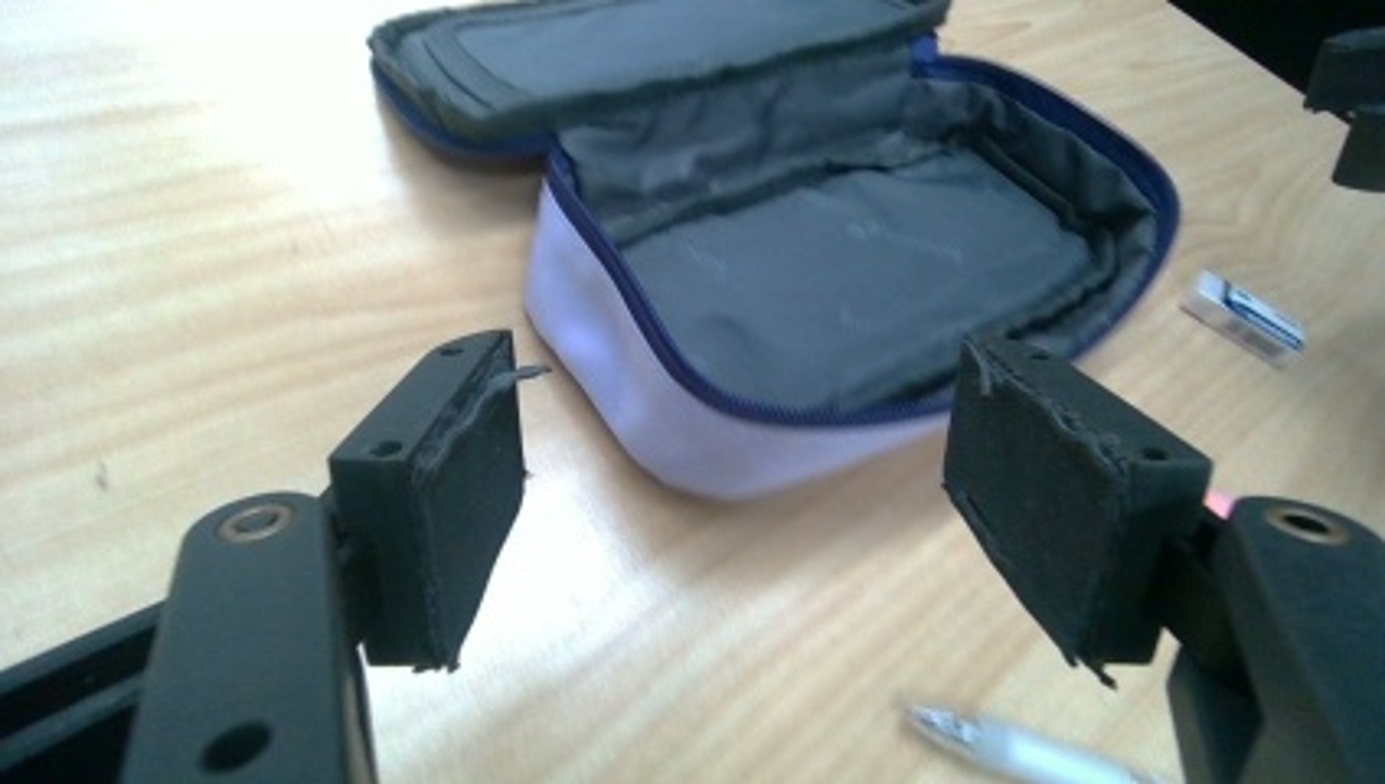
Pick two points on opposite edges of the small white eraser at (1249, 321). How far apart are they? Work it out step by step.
Physical size ≈ 4.6 cm
Edge pixels: (1192, 287), (1298, 351)
Apparent size = √((1298 − 1192)² + (351 − 287)²) = 124 px
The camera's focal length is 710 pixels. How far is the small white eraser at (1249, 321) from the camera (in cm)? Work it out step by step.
Depth = focal length × physical size ÷ apparent size = 710 × 4.6 ÷ 124 = 26.3 cm
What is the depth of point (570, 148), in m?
0.217
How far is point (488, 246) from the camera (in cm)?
22.3
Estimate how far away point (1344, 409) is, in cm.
27.7
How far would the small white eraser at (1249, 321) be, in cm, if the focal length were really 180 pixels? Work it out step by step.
Depth = focal length × physical size ÷ apparent size = 180 × 4.6 ÷ 124 = 6.7 cm
